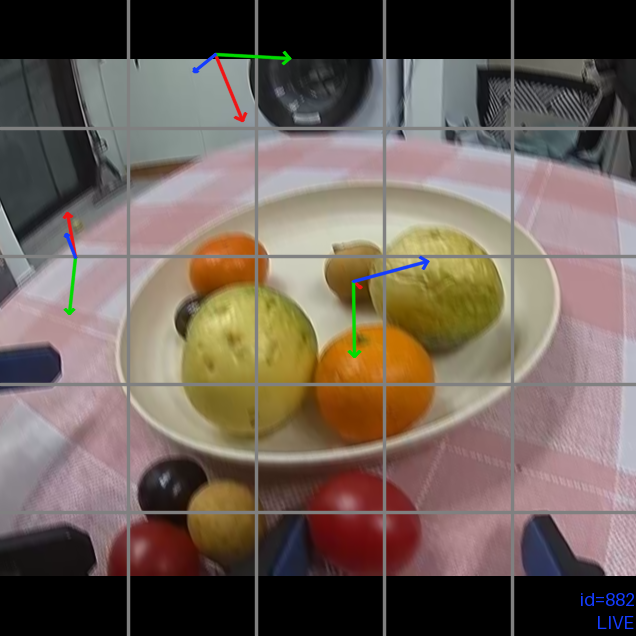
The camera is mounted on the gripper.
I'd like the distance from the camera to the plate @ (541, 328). 5.5 in.
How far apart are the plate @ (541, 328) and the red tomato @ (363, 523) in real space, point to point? 3.8 in.
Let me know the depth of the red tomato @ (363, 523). 3.7 in.
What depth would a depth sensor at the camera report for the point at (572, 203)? 10.9 in.
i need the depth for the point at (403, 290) 5.6 in.
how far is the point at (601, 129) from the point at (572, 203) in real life 44.7 in.
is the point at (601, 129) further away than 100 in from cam No.
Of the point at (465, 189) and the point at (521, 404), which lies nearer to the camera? The point at (521, 404).
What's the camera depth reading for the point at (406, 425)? 4.9 in.
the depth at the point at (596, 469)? 4.5 in.
